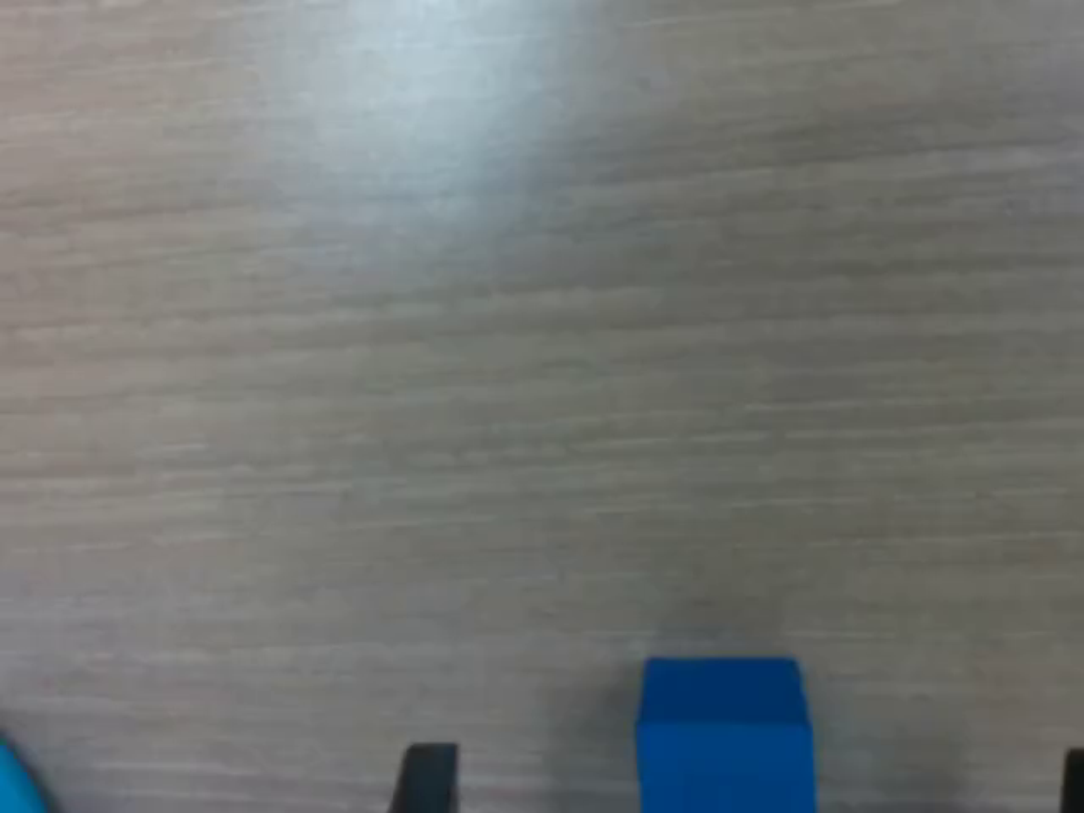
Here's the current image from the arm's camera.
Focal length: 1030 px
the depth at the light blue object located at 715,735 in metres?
0.151 m
